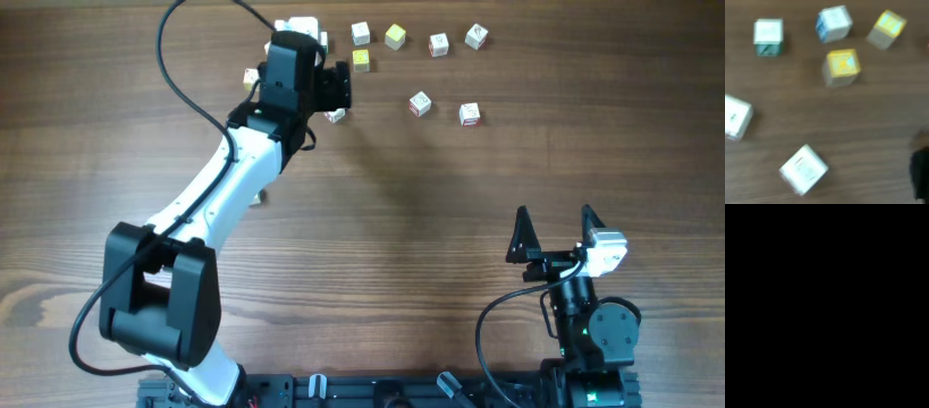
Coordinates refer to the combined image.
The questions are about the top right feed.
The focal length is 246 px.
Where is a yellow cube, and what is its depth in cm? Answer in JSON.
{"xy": [841, 66], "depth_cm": 26.8}
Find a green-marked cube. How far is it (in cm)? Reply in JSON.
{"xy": [767, 36], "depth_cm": 27.5}
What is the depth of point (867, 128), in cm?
27.2
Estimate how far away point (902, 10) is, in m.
0.355
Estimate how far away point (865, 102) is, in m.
0.285
